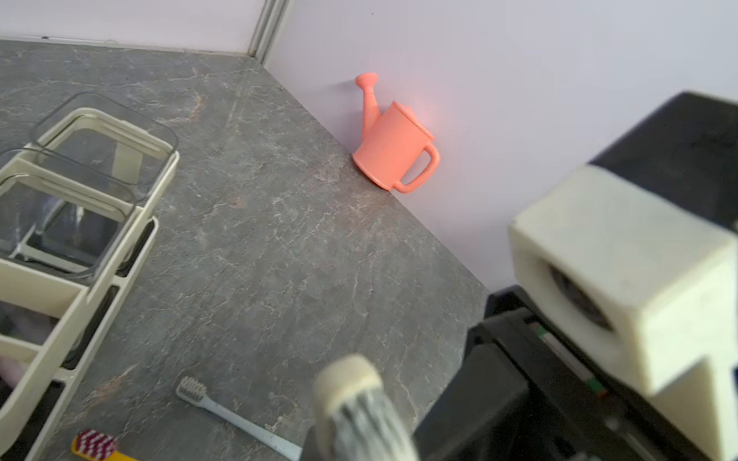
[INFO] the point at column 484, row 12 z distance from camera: 62cm
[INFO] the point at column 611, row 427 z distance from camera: 10cm
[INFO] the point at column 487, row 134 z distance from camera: 66cm
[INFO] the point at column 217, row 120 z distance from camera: 53cm
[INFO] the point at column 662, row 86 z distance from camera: 56cm
